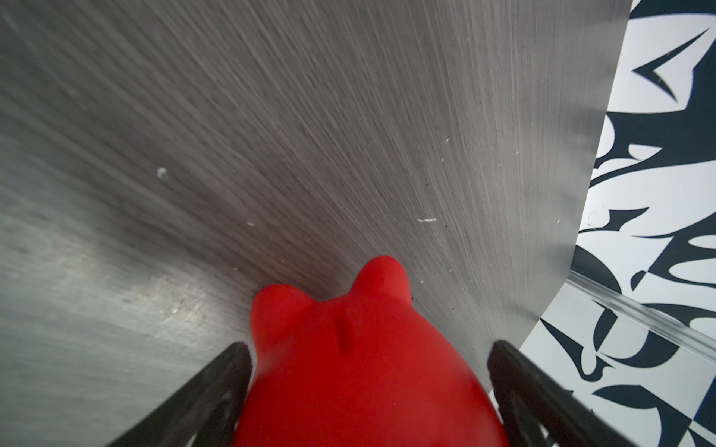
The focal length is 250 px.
### How far away from the viewer does the spot at pixel x=226, y=96 sit?
9.0 centimetres

### Farther one, the spot at pixel x=359, y=181 or the spot at pixel x=169, y=278?
The spot at pixel x=359, y=181

### What is the depth value of the spot at pixel x=67, y=83?
6.7 centimetres

### Work out how far the spot at pixel x=588, y=137 is from the camera's viewpoint.
35.7 centimetres

